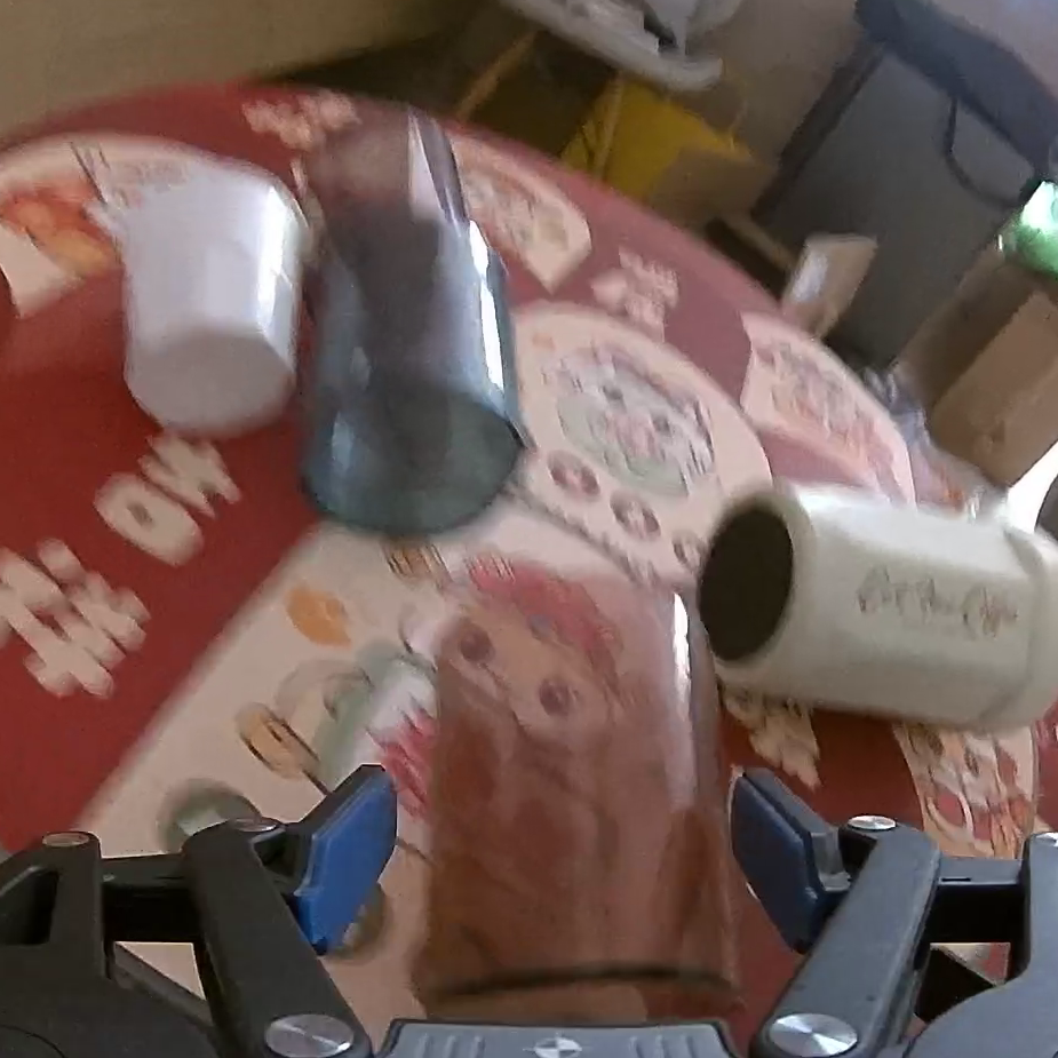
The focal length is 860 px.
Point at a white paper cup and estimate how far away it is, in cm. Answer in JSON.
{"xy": [843, 598], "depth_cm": 24.5}
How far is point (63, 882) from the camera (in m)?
0.08
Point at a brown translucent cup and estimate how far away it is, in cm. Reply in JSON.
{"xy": [570, 919], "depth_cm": 12.6}
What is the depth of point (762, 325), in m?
0.54
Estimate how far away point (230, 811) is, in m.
0.18
